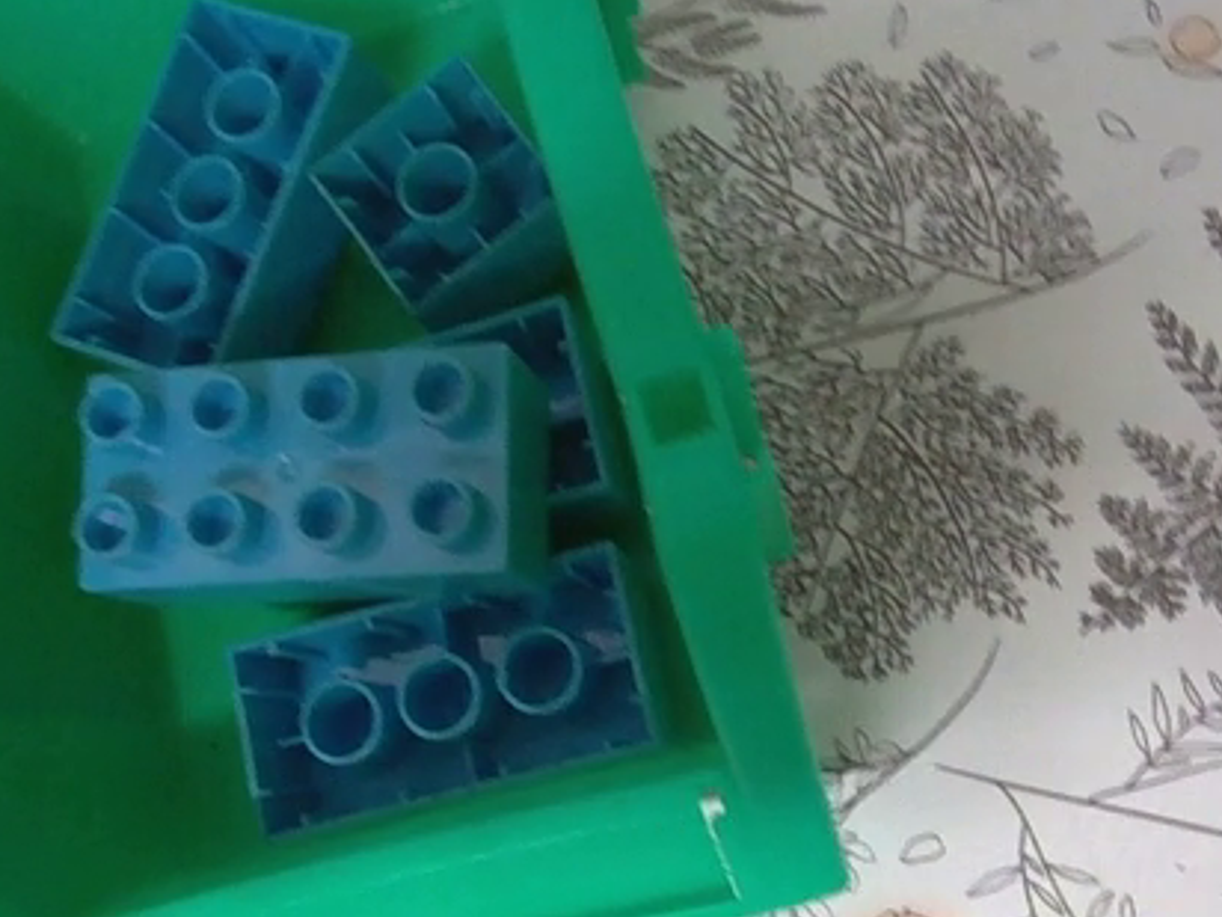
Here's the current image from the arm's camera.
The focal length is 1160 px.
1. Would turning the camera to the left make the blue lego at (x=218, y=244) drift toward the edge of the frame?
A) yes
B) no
B
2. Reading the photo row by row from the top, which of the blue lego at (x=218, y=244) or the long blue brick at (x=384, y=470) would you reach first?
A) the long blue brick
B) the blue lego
B
